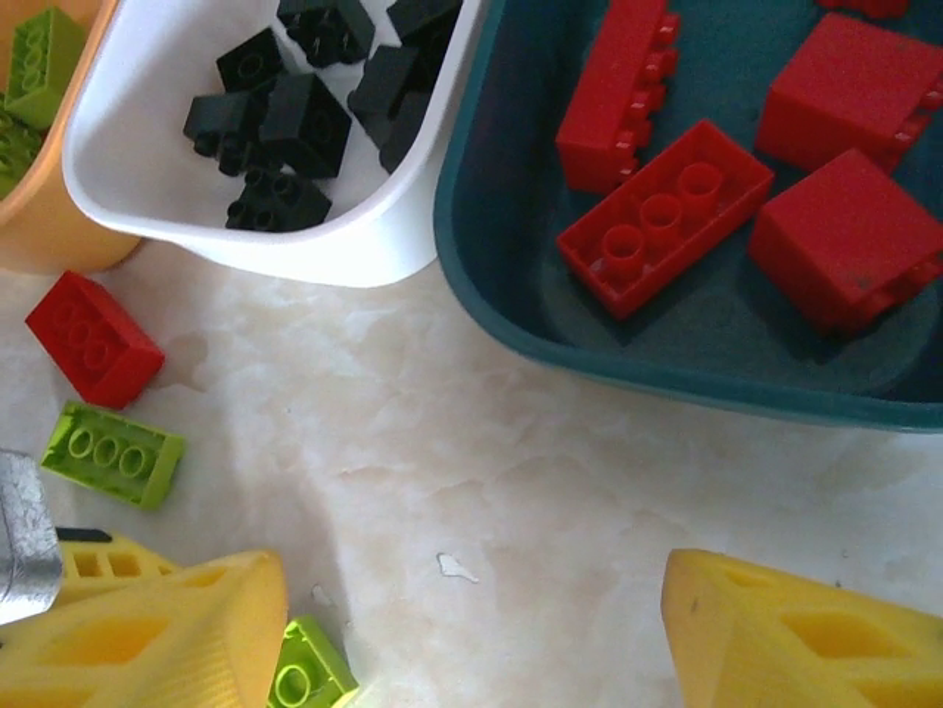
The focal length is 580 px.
Operator: Robot, how far forward along the tool axis is the white bin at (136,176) from your fingertips? Measure in millimeters. Answer in a sentence.
Robot: The forward distance from the fingertips along the approach axis to the white bin is 186 millimetres.
Operator: What direction, left or right, puts the gripper in line with the red lego at (705,185)? Tell me briefly.
Robot: The red lego at (705,185) lies to the gripper's right.
Operator: from the fingertips, is the lime green lego at (123,457) under 480 millimetres away
Robot: Yep.
Operator: What is the two-direction offset between the gripper axis and the white bin? Measure in millimeters. Answer in a sentence.
Robot: Getting the TCP in line with the white bin takes 143 millimetres to the left and 37 millimetres up.
Operator: Estimate how much forward motion is left before the fingertips draw level with the red lego at (705,185). Measure in millimeters. Answer in a sentence.
Robot: In the gripper's forward direction, the gap from the tips to the red lego at (705,185) measures 127 millimetres.
